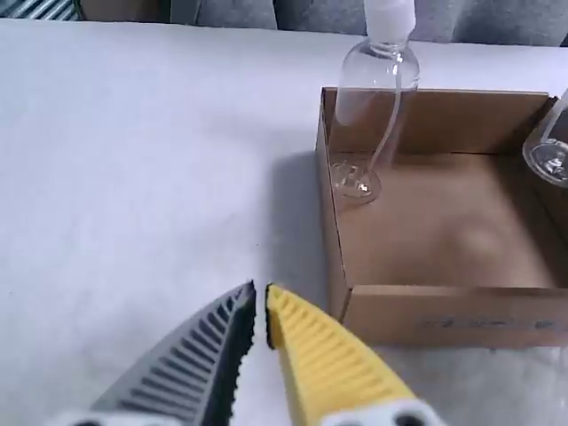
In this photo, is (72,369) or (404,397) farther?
(72,369)

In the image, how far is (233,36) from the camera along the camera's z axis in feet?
1.370

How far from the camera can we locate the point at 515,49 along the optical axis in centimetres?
41.9

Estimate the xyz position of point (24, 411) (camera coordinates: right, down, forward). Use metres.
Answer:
(-0.118, 0.089, 0.180)

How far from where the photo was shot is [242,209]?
264 mm

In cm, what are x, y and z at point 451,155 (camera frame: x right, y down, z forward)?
(12.5, -4.5, 30.3)

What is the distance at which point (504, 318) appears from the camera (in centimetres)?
18.2

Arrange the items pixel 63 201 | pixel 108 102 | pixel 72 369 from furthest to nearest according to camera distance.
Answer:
1. pixel 108 102
2. pixel 63 201
3. pixel 72 369

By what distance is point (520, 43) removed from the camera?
44.0 cm

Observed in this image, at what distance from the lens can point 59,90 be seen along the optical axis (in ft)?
1.133

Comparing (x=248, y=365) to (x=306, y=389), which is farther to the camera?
(x=248, y=365)

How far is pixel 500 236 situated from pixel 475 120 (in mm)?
86

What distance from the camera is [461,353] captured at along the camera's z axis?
0.205 metres

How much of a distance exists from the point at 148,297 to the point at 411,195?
0.587ft

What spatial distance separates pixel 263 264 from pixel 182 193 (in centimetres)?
8.0

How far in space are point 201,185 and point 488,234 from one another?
190 millimetres

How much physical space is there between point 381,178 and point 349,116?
63 millimetres

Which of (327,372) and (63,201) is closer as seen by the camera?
(327,372)

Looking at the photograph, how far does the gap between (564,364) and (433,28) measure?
1.128 feet

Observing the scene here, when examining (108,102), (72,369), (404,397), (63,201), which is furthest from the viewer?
(108,102)

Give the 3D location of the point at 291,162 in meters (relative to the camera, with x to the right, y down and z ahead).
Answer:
(0.005, -0.038, 0.295)

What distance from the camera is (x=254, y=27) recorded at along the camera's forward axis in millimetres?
432

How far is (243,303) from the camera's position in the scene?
115mm
